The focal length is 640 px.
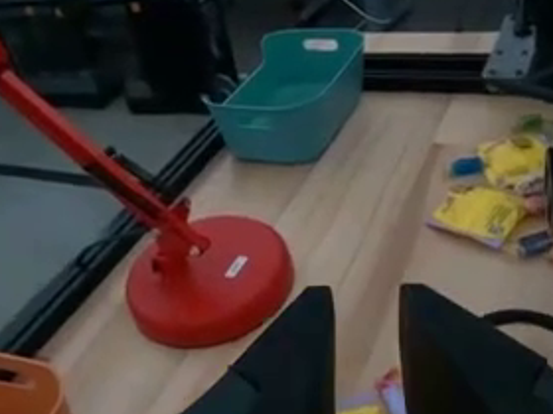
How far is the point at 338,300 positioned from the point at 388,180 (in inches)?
6.92

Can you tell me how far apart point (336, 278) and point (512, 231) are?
16.0 centimetres

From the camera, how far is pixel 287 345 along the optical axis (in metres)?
0.08

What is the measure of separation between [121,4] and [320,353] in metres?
2.73

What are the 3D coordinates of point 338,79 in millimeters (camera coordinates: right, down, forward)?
(70, -140, 704)

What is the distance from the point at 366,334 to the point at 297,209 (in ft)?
0.61

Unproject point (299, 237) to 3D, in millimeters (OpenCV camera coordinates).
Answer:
(22, 29, 611)

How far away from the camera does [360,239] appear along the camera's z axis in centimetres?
59.3

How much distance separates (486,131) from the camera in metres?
0.70

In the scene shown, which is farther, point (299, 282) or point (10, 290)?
point (10, 290)

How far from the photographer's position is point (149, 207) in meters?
0.52

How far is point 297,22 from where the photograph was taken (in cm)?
326.0

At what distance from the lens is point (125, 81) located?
294.4 cm

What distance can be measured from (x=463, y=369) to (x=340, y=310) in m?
0.46

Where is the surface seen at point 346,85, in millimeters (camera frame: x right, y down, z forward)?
(81, -139, 731)

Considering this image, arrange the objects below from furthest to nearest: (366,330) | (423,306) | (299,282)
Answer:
1. (299,282)
2. (366,330)
3. (423,306)

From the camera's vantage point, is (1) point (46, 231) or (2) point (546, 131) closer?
(2) point (546, 131)

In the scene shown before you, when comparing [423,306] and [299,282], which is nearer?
[423,306]

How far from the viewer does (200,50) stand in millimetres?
2623

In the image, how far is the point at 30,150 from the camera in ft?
9.05

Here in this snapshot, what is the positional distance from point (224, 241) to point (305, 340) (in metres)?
0.50

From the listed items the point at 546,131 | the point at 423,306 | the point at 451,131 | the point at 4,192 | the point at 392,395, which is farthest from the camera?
the point at 4,192

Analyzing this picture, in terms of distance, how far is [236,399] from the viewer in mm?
67
